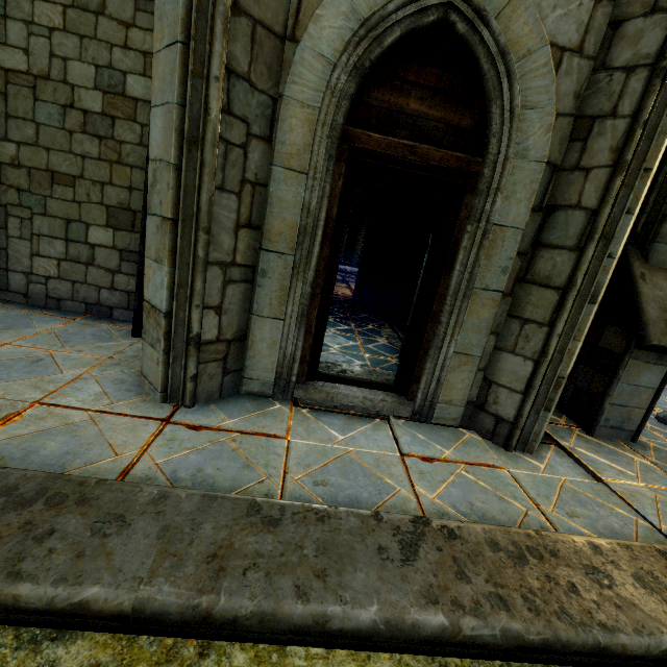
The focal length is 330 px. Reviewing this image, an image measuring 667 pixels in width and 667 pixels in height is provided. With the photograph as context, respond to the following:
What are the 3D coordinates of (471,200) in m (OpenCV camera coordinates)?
(1.37, -1.31, 3.30)

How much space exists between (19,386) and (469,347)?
14.6ft

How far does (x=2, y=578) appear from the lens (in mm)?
1498

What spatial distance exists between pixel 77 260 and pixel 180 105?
3.70 metres

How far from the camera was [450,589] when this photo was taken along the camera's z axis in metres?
1.87

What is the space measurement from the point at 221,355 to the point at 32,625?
2.16 m

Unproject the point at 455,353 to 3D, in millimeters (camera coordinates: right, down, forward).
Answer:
(1355, 225, 3689)

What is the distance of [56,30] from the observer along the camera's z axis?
437 centimetres

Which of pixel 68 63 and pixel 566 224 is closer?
pixel 566 224

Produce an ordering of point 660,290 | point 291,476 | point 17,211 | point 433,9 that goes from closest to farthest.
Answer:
point 291,476
point 433,9
point 660,290
point 17,211

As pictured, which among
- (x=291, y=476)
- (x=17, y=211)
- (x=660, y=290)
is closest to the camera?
(x=291, y=476)

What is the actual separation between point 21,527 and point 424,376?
3.39 metres

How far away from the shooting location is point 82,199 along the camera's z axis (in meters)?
4.83

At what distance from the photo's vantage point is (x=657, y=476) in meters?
3.71

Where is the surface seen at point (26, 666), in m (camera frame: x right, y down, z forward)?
(-1.33, 1.44, 1.44)

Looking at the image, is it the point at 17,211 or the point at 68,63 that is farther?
the point at 17,211

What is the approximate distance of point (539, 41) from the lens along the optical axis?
2895 mm

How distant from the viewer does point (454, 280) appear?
137 inches

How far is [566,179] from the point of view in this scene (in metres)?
3.19

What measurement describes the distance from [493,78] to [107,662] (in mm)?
4711

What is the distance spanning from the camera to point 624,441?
4.42m

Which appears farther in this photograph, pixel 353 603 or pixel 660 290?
pixel 660 290

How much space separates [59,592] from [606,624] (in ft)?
9.18
